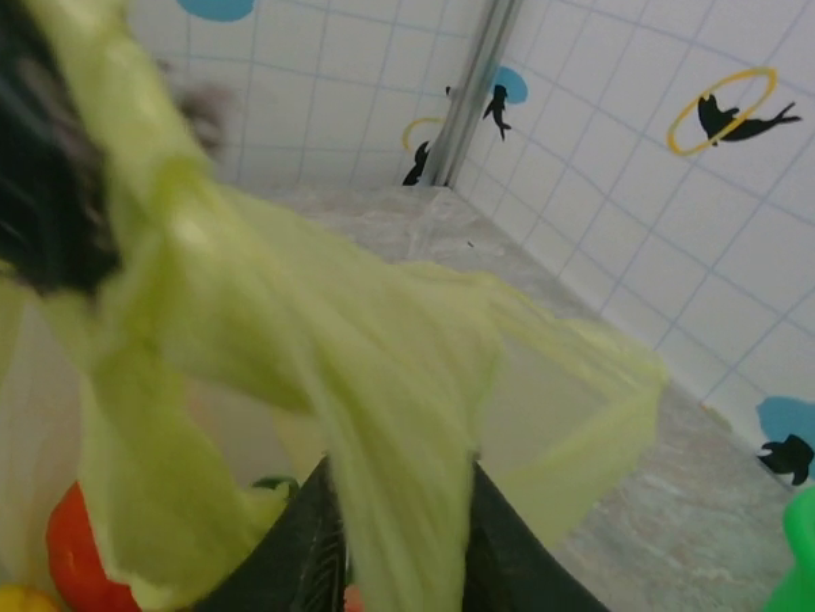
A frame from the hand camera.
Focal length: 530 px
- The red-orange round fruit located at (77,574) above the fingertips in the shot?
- No.
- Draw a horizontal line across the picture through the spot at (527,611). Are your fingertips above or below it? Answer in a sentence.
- In the picture, the fingertips are above the spot at (527,611).
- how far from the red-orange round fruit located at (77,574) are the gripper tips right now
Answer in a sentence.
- The distance separating the red-orange round fruit located at (77,574) from the fingertips is 0.215m.
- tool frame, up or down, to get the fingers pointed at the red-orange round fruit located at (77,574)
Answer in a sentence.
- In the end effector's frame, the vertical direction toward the red-orange round fruit located at (77,574) is down.
